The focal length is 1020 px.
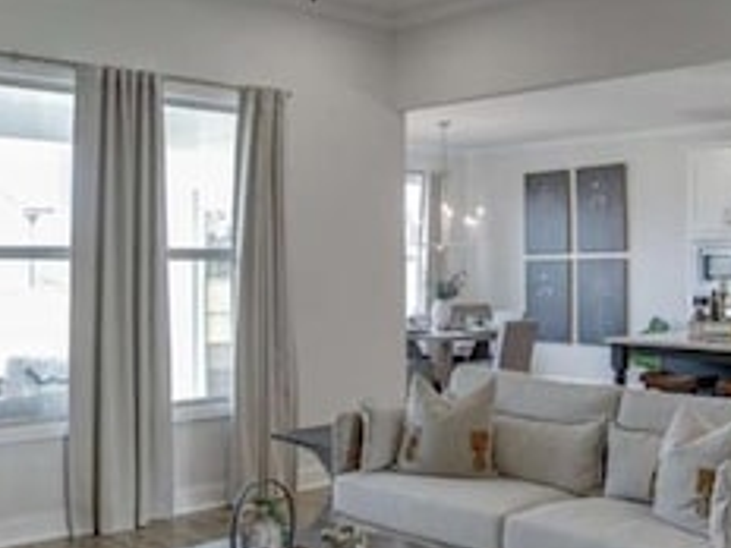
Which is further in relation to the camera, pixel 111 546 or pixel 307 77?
pixel 307 77

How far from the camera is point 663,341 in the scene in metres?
6.93

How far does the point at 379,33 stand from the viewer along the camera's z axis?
7.05 metres

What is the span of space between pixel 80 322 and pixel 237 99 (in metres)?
1.72

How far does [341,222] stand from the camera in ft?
22.4

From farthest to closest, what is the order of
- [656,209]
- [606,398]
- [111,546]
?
[656,209] > [111,546] > [606,398]

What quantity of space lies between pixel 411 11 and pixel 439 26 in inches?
8.8

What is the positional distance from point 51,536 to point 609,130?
7.02 meters

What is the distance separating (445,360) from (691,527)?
632 centimetres

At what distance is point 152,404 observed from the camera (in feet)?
18.9

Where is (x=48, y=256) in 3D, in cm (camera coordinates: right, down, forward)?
(-175, -10, 565)

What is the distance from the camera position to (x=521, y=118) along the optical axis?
928 cm

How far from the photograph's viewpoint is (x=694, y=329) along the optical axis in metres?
7.44

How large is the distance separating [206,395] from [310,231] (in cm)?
125

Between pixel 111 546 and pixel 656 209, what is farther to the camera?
pixel 656 209

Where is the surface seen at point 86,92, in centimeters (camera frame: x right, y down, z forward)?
(-153, -100, 560)

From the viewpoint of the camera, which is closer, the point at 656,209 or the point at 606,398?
the point at 606,398

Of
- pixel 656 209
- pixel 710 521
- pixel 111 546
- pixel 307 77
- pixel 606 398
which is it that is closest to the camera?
pixel 710 521

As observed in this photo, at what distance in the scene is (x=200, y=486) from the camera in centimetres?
619

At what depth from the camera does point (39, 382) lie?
18.5ft

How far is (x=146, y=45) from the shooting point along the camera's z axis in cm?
590

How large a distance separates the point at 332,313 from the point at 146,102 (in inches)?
74.1

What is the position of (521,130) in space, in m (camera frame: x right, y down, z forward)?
(1.57, -1.44, 10.21)
